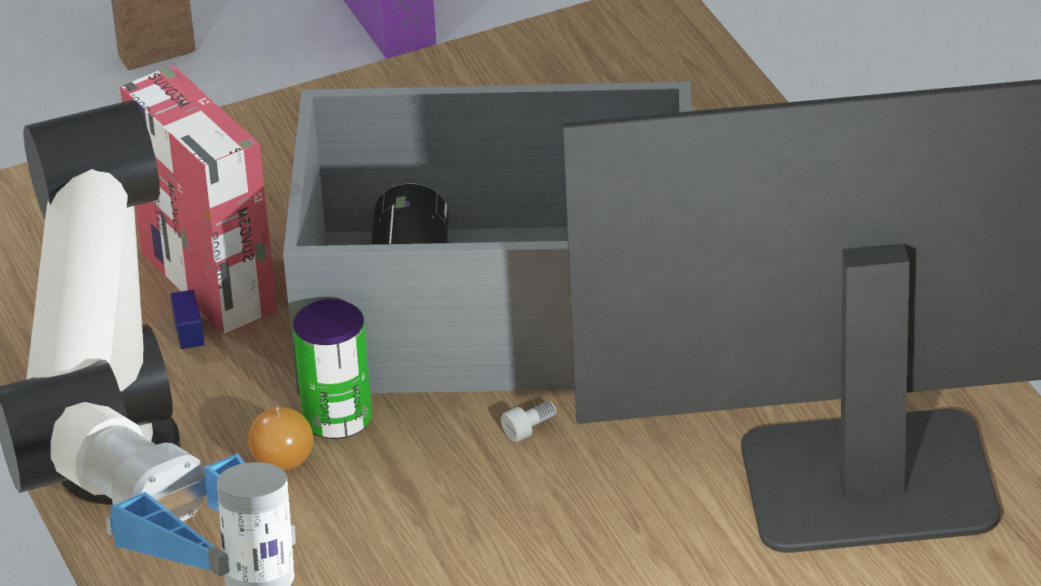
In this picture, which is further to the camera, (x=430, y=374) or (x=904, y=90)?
(x=904, y=90)

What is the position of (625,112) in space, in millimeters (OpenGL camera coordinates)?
(102, 176, -3926)

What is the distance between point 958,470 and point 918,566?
0.413 feet

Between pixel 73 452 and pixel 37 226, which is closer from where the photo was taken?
pixel 73 452

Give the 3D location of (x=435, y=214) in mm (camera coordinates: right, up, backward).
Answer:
(-83, 77, -3938)

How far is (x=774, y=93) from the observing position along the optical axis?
4.183 m

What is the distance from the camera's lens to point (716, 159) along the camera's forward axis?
135.70 inches

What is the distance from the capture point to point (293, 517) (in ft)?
12.133

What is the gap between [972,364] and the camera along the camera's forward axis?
3.617 metres

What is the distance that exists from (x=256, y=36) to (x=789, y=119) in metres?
2.051

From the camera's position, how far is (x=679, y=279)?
352.5 centimetres

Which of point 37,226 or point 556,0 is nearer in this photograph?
point 37,226

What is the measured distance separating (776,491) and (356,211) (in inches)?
22.75

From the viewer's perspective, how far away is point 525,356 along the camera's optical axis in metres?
3.799

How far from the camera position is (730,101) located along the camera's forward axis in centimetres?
417.5

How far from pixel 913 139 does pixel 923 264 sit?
13.8 centimetres

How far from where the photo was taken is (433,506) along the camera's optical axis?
3701mm
